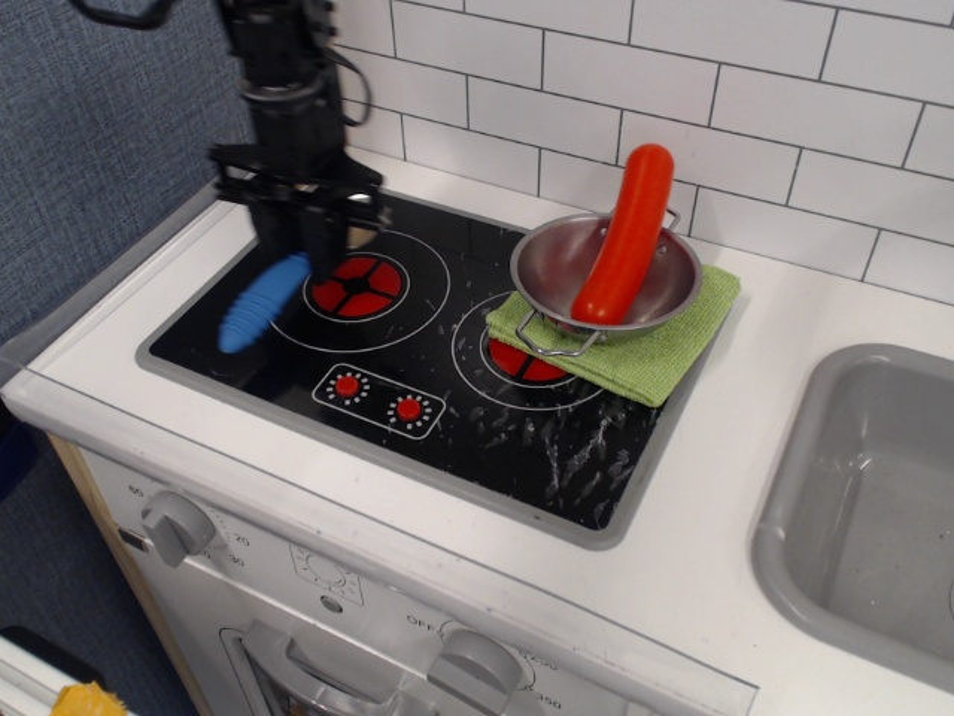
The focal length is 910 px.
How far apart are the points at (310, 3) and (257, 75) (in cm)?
4.3
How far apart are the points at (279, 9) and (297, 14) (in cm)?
0.8
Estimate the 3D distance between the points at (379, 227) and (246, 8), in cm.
11.9
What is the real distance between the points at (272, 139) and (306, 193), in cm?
3.9
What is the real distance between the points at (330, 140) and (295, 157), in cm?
2.6
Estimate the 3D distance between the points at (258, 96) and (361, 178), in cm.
6.2
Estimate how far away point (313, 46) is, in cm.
42.5
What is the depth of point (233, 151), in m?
0.479
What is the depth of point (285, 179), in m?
0.458
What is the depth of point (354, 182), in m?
0.450
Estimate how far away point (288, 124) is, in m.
0.439
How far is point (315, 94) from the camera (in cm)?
44.5
